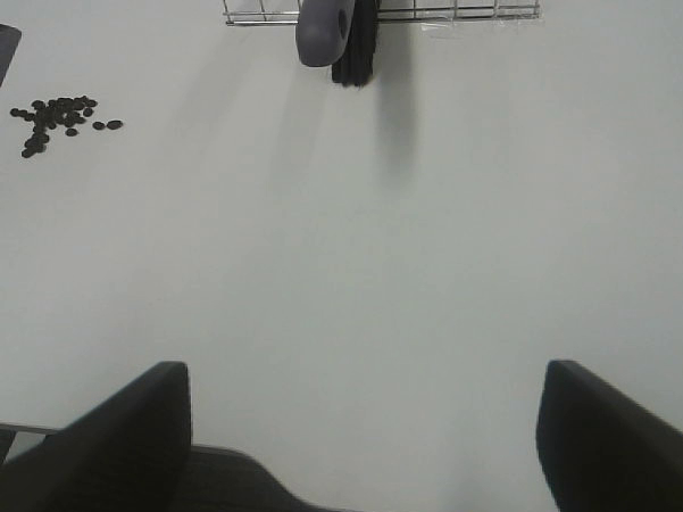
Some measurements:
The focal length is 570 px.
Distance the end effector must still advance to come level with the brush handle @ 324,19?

About 26.1 cm.

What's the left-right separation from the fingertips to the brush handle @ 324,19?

Left 1.8 cm.

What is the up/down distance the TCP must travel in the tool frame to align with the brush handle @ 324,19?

Up 8.0 cm.

